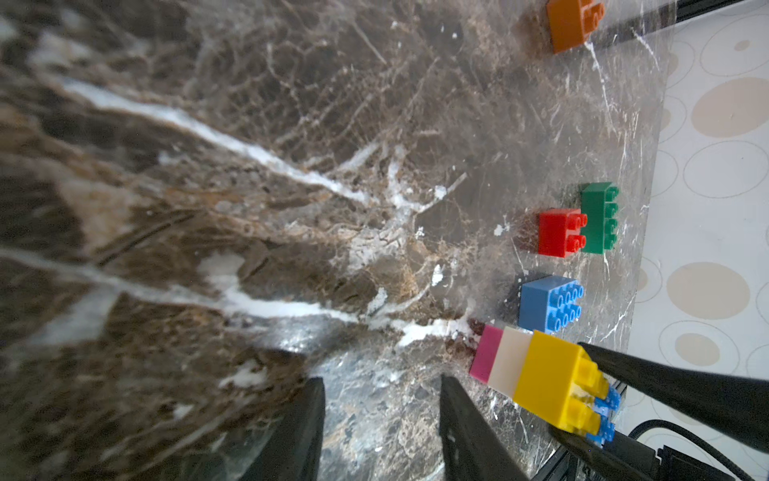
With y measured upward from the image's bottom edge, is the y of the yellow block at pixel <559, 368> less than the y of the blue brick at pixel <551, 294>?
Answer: yes
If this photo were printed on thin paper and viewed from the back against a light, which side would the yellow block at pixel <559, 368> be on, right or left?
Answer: left
